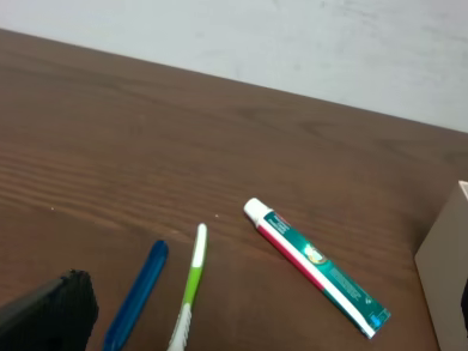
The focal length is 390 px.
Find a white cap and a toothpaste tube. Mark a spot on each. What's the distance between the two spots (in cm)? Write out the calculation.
White cap: pixel (257, 210), depth ≈ 34.0 cm
Toothpaste tube: pixel (364, 310), depth ≈ 28.5 cm
Gap in the image plane ≈ 10.4 cm
Depth gap = 34.0 - 28.5 = 5.5 cm
Distance = √(gap in the image plane² + depth gap²) = √(10.4² + 5.5²) = 11.8 cm
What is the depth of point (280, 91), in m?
0.611
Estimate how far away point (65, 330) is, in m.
0.082
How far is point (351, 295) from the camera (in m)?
0.291
